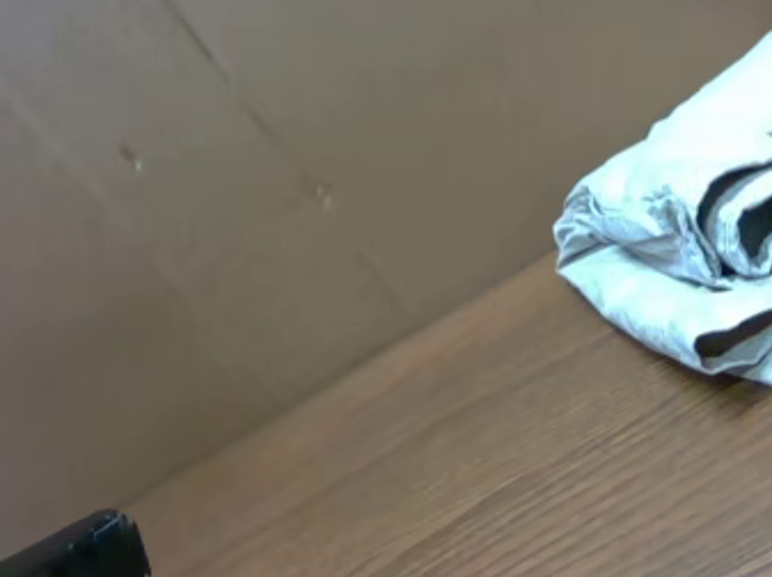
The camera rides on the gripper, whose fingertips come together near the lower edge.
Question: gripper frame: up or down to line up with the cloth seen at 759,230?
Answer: Down.

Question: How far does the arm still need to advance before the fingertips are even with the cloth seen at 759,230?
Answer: About 11.1 inches.

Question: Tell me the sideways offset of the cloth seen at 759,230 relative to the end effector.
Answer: 5.3 inches right.

